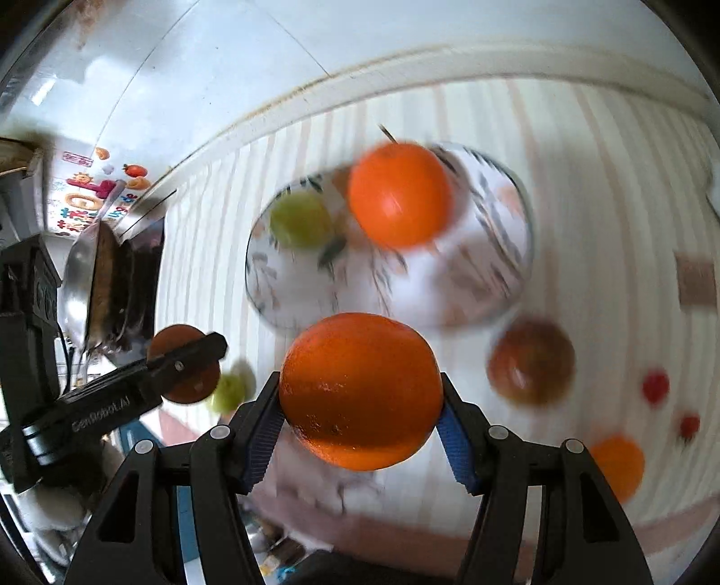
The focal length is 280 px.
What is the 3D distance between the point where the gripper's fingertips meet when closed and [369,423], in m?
0.05

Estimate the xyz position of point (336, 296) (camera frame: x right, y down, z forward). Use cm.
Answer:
(-1.9, -0.9, 25.5)

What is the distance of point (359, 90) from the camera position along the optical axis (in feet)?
0.85

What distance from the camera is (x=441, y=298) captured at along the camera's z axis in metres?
0.21

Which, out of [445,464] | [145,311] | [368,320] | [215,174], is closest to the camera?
[368,320]

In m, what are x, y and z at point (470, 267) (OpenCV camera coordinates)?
(0.088, -0.029, 0.202)

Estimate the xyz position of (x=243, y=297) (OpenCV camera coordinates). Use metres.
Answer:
(-0.142, -0.010, 0.326)

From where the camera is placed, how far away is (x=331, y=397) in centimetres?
8.5

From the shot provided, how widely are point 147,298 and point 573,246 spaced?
0.70 metres

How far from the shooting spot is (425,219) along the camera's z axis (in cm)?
16.7

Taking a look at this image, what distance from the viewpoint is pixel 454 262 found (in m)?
0.21

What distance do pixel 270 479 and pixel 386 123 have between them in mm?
442

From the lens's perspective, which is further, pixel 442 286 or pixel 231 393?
pixel 231 393

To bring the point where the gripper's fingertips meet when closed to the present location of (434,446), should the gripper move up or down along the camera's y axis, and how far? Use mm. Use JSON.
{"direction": "down", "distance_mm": 84}

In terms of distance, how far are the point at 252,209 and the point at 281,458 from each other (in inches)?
12.39

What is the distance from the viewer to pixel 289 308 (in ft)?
0.89

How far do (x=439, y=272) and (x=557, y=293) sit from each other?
0.328 feet

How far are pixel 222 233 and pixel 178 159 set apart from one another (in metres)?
0.22

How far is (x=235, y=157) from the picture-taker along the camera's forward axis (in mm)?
372

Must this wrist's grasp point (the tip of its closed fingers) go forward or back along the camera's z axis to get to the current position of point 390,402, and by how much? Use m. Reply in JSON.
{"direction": "back", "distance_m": 0.047}

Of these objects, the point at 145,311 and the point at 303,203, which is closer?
the point at 303,203

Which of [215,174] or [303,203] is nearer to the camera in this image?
[303,203]

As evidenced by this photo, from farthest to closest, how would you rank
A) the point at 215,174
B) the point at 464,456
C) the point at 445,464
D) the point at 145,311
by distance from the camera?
the point at 145,311
the point at 215,174
the point at 445,464
the point at 464,456

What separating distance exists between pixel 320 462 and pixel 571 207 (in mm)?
341

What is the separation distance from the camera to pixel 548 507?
0.154ft

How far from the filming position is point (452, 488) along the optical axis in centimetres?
19.7

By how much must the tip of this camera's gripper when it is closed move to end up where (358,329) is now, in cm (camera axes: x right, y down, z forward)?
(-0.1, -2.9, -3.7)
